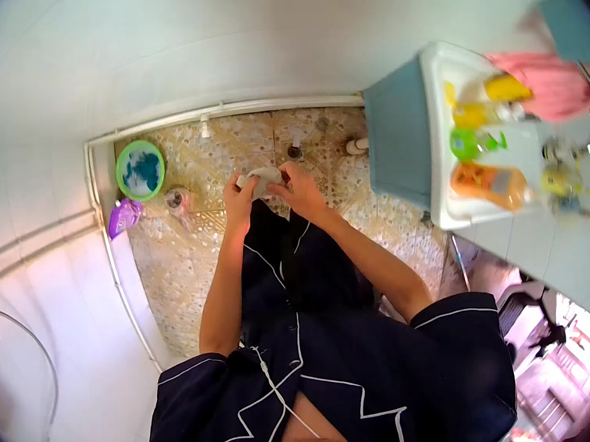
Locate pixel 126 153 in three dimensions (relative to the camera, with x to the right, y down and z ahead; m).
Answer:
(-0.952, -0.378, 1.056)

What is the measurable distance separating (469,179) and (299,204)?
409mm

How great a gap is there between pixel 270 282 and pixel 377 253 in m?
0.237

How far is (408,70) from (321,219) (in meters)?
0.504

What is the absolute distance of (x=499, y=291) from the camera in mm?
1507

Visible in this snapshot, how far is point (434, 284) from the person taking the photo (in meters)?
1.505

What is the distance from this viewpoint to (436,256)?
1.432 metres

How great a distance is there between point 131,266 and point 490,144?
5.810 ft

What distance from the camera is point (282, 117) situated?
120.4 centimetres

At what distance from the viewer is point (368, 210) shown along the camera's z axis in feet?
4.505

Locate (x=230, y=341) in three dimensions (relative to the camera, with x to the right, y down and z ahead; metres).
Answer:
(-0.114, 0.217, 0.378)

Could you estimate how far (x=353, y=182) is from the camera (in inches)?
52.47

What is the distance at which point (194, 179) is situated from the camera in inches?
49.45

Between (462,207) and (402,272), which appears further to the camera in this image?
(462,207)

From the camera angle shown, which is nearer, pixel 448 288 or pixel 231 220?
pixel 231 220

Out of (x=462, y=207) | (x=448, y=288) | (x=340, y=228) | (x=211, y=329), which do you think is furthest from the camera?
(x=448, y=288)

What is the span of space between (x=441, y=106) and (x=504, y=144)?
0.583 feet

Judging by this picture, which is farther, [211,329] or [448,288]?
[448,288]

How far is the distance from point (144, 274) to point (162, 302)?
9.13 inches

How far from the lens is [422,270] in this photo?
1477 millimetres

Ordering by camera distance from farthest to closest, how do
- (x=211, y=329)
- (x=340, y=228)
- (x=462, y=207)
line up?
(x=462, y=207), (x=340, y=228), (x=211, y=329)

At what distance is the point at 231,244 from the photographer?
0.437m

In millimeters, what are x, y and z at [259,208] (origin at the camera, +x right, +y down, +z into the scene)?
(-122, -42, 813)
